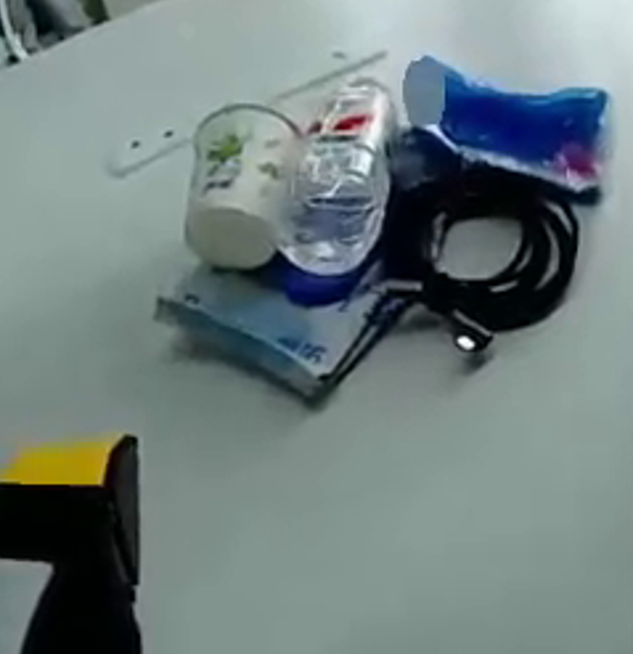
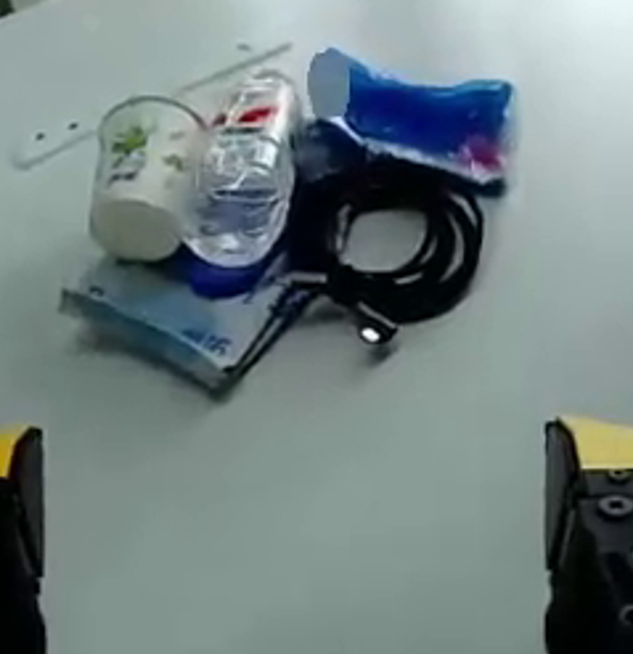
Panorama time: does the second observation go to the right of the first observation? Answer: Yes
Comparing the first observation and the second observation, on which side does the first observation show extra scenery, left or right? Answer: Left
